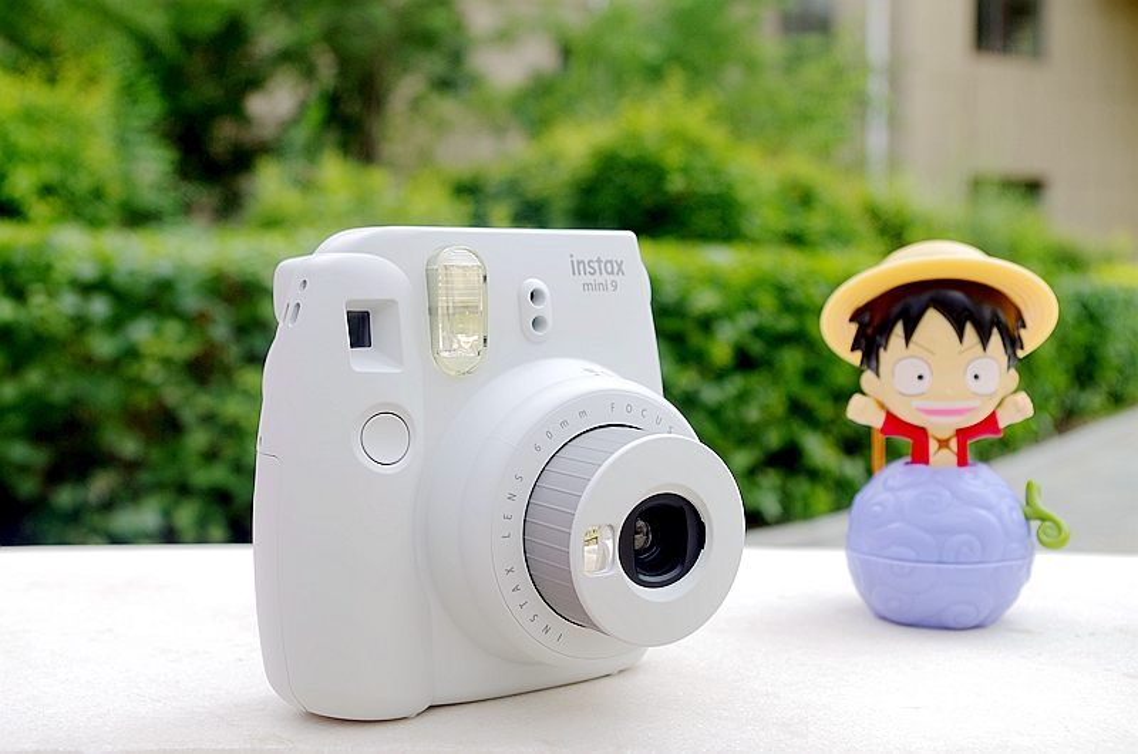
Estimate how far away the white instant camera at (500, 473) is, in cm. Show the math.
Endpoints: (403, 226), (403, 719)
Actual span ≈ 12.1 cm
Apparent span = 719 - 226 = 493 px
Focal length ≈ 1320 px
Distance = focal length × actual span / apparent span = 1320 × 12.1 / 493 = 32.4 cm
